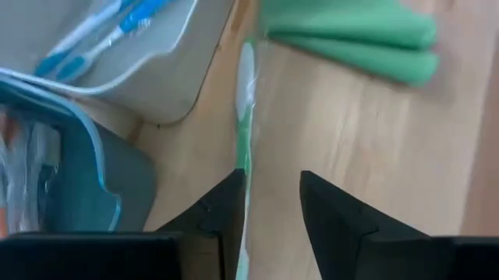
In the end effector's frame, what is the left/right and up/down move toward the toothbrush at (127,23)? (Unit: millimetres) Answer in a sentence. -> In the wrist camera view, aligning the jaws with the toothbrush at (127,23) takes a move of 109 mm left and 76 mm up.
In the end effector's frame, what is the left/right and up/down move toward the white bin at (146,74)? (Unit: millimetres) Answer in a sentence. -> In the wrist camera view, aligning the jaws with the white bin takes a move of 59 mm left and 45 mm up.
In the end effector's frame, what is the left/right and up/down move toward the green cloth at (366,33)? (Unit: millimetres) Answer in a sentence. -> In the wrist camera view, aligning the jaws with the green cloth at (366,33) takes a move of 69 mm right and 67 mm up.
